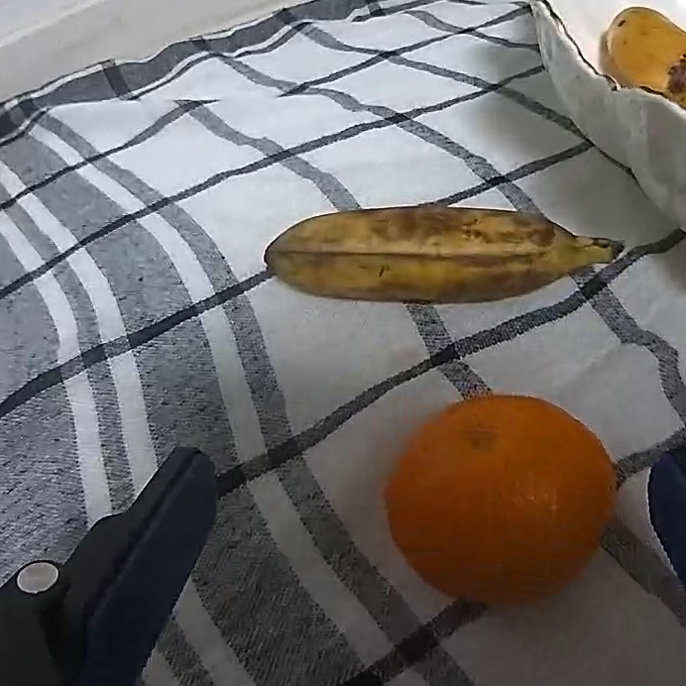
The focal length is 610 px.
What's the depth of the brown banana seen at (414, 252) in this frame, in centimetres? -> 17.3 centimetres
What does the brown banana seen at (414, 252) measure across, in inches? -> 1.1 inches
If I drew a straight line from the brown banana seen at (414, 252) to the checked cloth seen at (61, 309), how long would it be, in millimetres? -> 127 millimetres
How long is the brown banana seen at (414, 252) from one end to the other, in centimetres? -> 10.6 centimetres
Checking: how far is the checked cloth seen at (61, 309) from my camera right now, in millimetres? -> 186 millimetres
